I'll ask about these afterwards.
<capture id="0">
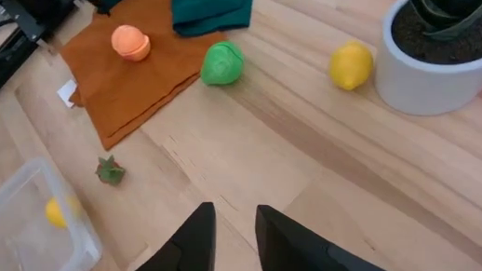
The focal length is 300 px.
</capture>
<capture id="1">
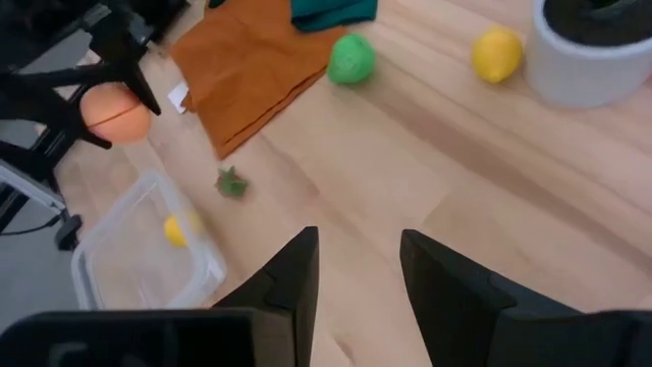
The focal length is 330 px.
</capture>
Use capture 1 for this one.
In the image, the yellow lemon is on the right.
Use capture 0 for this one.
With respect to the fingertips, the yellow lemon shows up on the right side of the frame.
